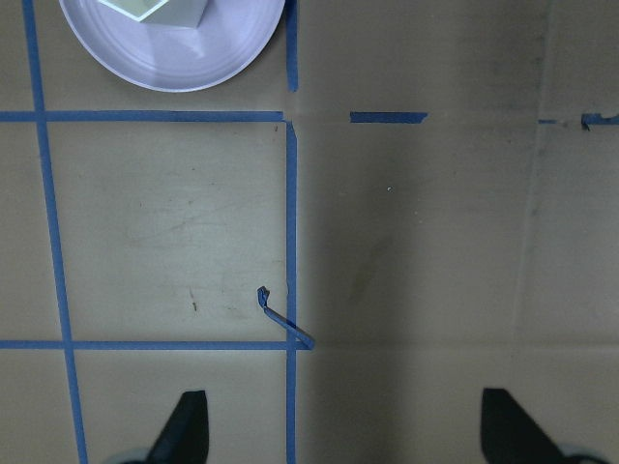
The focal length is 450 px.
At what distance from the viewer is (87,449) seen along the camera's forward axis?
0.51m

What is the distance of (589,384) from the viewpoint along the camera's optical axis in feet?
1.63

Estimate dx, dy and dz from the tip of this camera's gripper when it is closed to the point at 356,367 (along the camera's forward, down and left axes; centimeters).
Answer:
(33.0, 9.1, -3.5)

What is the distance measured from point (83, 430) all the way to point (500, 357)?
0.47 m

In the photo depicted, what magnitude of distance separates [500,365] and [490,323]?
0.05 meters

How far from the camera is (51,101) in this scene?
0.42 m

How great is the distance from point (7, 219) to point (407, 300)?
417 millimetres

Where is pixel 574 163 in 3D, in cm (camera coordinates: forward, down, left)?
(44.1, -6.7, -25.7)

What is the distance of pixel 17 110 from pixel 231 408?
375 mm

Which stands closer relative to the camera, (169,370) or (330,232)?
(330,232)

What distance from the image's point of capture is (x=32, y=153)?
17.08 inches

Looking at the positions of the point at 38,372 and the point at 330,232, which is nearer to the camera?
the point at 330,232

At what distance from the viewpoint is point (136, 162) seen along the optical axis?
0.44 m

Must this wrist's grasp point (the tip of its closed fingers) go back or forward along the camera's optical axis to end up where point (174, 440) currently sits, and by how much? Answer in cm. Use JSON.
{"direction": "back", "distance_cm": 4.7}

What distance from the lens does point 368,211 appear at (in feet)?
1.48

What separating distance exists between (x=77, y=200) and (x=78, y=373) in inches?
7.62

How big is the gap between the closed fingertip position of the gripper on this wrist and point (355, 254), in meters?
0.30

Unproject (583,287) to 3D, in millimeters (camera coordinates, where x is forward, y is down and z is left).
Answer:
(471, 60, -285)

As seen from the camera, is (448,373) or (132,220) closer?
(132,220)

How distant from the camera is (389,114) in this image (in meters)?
0.43

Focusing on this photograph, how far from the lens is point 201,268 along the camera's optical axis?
1.519 feet

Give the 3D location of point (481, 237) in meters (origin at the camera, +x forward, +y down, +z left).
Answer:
(0.457, 0.006, -0.171)

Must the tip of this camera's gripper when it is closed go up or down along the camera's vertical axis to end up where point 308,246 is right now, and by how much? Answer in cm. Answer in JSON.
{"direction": "up", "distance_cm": 4.3}

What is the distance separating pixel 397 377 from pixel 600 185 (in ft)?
0.94

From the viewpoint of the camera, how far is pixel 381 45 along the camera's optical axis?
414mm
